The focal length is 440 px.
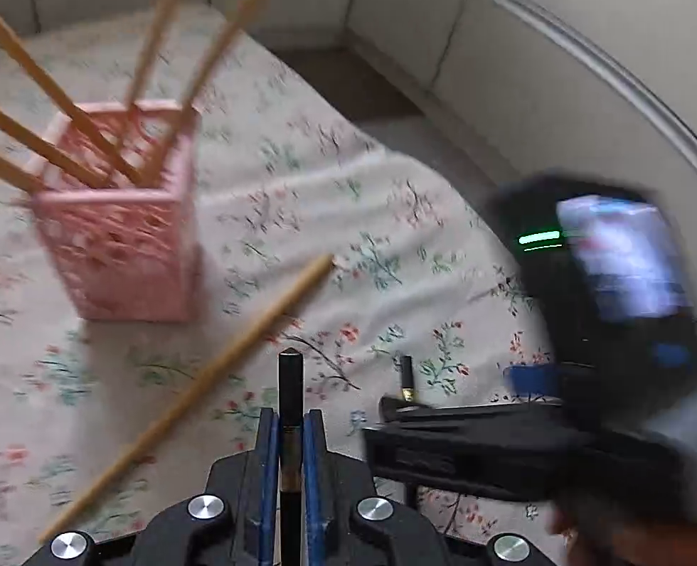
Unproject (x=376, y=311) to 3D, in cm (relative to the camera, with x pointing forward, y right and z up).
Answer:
(26.8, 1.7, -1.7)

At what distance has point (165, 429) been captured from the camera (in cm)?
19.2

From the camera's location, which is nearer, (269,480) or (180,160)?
(269,480)

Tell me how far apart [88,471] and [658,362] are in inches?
9.25

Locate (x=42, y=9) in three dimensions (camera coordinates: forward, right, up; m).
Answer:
(0.614, -0.605, 0.597)

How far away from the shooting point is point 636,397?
0.304 feet

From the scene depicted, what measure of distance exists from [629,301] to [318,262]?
19.6cm

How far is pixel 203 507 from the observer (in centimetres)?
7.0

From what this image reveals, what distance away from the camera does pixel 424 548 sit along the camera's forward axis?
0.207 feet

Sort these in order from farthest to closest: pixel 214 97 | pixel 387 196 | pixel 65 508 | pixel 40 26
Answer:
pixel 40 26, pixel 214 97, pixel 387 196, pixel 65 508

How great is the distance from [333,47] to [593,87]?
0.799 m

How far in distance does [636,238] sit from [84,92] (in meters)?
0.444

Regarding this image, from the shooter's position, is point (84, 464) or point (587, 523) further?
point (84, 464)

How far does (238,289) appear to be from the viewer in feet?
0.835

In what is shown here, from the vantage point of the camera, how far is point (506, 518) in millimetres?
207

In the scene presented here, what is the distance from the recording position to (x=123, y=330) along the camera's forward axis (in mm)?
220

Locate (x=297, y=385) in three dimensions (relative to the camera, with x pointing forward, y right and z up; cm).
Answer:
(11.7, -1.4, -2.8)

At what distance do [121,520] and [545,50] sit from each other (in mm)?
870

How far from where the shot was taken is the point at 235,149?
333mm

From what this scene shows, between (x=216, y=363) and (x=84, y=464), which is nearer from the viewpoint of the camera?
(x=84, y=464)

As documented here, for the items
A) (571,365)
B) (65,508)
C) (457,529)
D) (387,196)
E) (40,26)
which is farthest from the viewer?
(40,26)

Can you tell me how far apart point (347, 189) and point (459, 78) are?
70.4 centimetres

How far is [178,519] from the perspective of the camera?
0.214 ft
